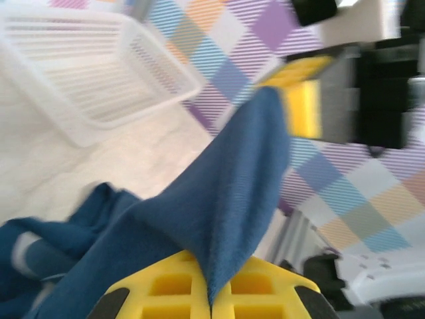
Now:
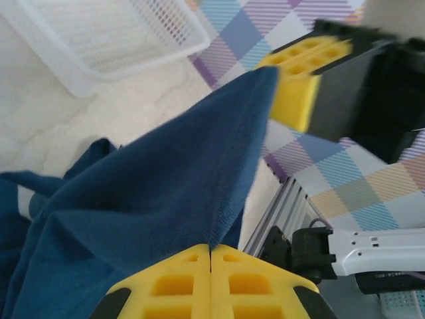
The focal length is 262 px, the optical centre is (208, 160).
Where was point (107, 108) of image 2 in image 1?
[108, 155]
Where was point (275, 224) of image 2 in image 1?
[284, 258]
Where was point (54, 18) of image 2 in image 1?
[59, 81]
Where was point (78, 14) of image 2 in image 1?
[80, 75]
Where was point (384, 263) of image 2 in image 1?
[400, 284]
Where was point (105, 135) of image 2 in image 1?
[106, 180]
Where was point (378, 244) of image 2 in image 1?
[390, 266]
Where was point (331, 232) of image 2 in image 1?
[338, 257]
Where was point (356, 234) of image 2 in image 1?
[365, 257]
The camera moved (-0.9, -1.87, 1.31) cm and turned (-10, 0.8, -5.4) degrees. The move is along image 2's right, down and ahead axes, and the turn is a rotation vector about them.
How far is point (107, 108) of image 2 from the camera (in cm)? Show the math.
Match in image 1: (108, 155)
Lens distortion: small
Corrected for the turn = (108, 155) rotated by (10, -0.8, 5.4) degrees = (105, 99)
Disparity in y = 99 - 108 = -9 px, too small to triangulate
Depth by eye ≈ 45.0 cm
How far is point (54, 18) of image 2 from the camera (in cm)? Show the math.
Match in image 1: (59, 81)
Lens distortion: small
Corrected for the turn = (59, 81) rotated by (10, -0.8, 5.4) degrees = (53, 11)
Disparity in y = 11 - 18 = -7 px, too small to triangulate
Depth by eye ≈ 45.4 cm
